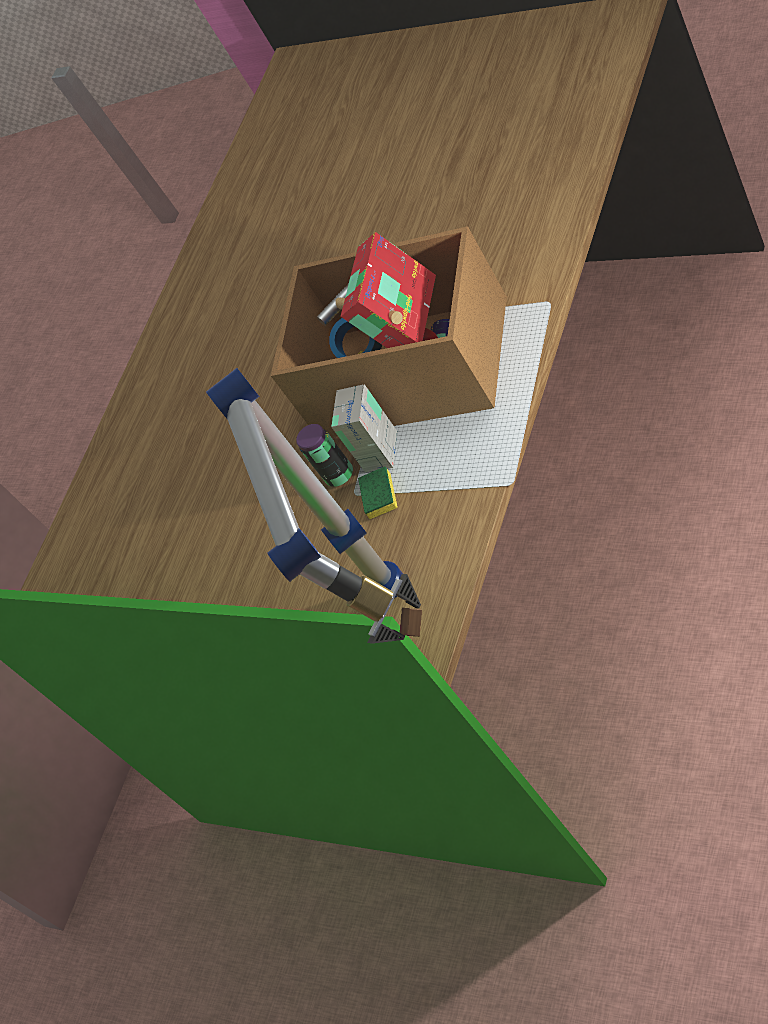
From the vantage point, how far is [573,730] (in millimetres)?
3770

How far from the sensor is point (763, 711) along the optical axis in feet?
11.770

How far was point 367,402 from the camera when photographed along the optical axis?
3.144 meters

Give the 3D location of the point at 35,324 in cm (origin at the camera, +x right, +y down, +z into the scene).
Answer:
(-124.5, -67.0, 564.1)

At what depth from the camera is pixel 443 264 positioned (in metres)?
3.274

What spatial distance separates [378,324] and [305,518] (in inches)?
17.30

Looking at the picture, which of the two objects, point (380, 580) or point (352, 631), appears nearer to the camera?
point (352, 631)

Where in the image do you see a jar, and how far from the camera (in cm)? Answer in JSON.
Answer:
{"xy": [324, 455], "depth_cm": 316.9}

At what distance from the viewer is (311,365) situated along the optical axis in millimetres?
3154

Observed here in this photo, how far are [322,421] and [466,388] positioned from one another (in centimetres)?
33.5

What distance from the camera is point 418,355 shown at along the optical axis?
307.6 cm

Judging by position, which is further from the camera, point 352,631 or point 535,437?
point 535,437

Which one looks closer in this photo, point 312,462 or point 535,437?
point 312,462

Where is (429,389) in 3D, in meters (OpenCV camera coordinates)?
(0.091, -0.245, 3.160)

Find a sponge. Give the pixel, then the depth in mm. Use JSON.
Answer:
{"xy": [377, 492], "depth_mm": 3155}

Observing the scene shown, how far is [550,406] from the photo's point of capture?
438.0 centimetres

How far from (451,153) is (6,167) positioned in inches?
124.61

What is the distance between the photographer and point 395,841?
12.162ft

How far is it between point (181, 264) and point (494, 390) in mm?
1076
